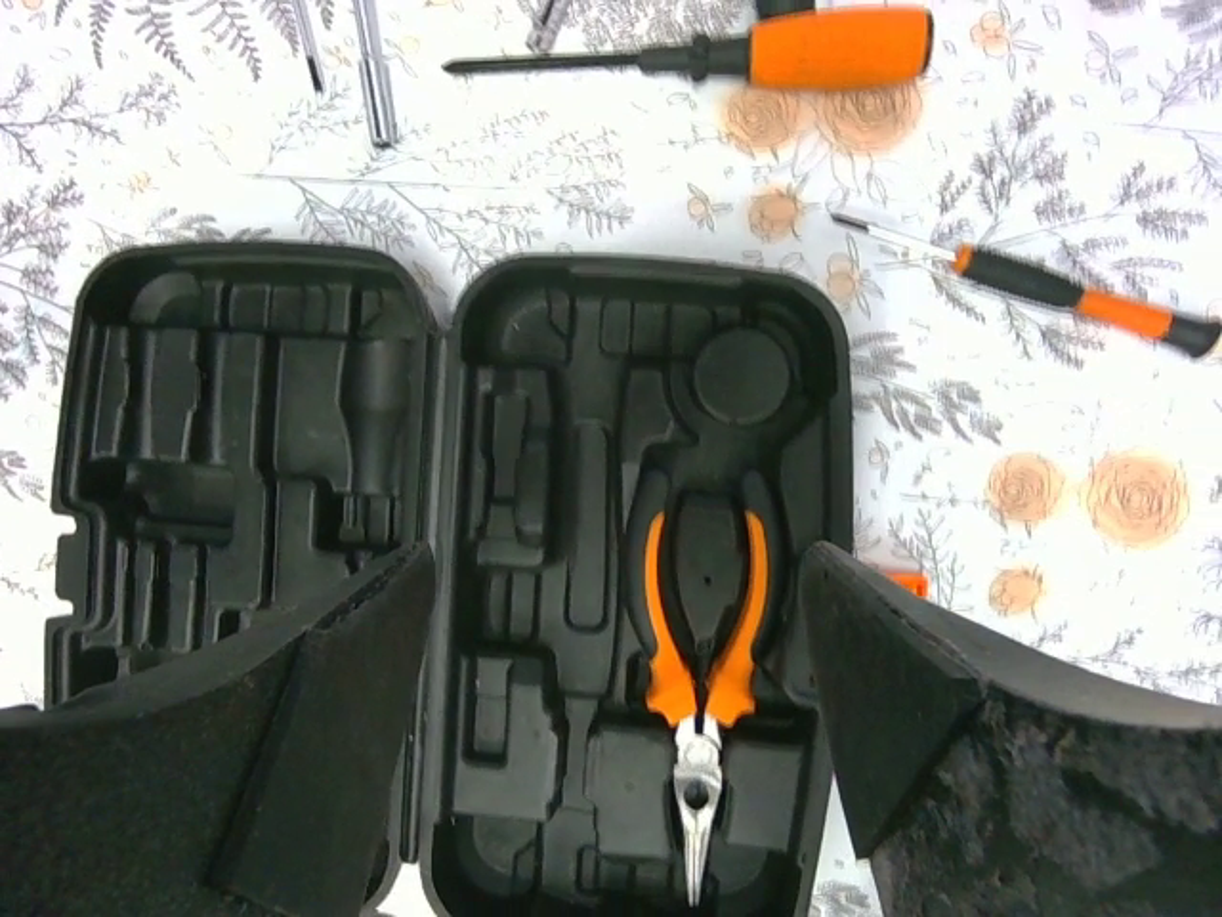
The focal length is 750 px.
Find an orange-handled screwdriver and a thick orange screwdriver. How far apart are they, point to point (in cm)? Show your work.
Orange-handled screwdriver: at (999, 272), depth ~ 27.4 cm
Thick orange screwdriver: at (854, 46), depth ~ 26.4 cm
Offset in the image plane ~ 9.6 cm
Depth offset = 27.4 - 26.4 = 1.0 cm
Distance = sqrt(offset in the image plane**2 + depth offset**2) = sqrt(9.6**2 + 1.0**2) = 9.7 cm
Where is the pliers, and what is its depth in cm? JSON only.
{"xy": [697, 707], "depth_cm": 27.2}
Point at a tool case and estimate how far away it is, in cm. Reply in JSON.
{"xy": [273, 419], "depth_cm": 29.4}
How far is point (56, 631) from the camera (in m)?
0.290
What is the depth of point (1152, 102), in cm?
27.7
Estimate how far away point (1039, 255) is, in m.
0.282
